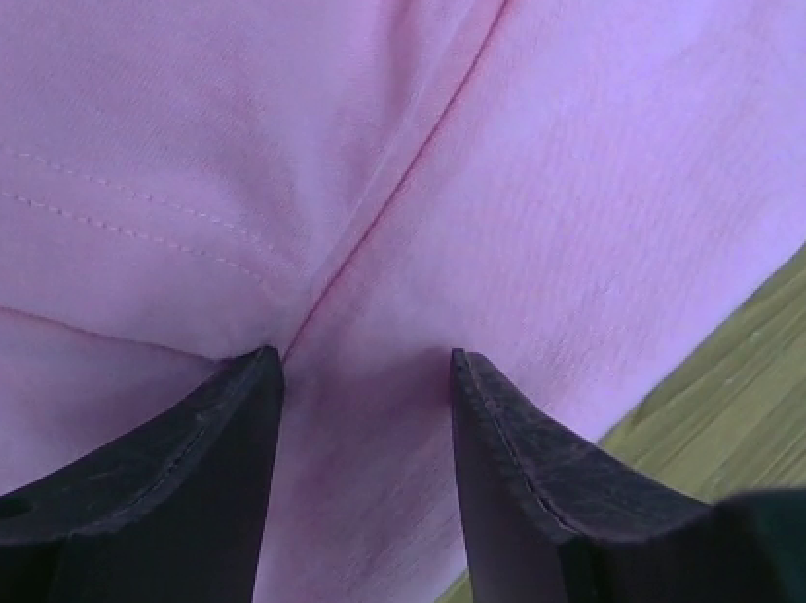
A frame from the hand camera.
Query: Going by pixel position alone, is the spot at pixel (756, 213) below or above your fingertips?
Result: The spot at pixel (756, 213) appears above the fingertips in the picture.
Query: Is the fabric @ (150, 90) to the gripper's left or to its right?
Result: Looks like left.
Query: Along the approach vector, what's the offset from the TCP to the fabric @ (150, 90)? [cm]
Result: Looks like 1.7 cm.
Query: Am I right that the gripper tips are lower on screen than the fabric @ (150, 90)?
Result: Yes.
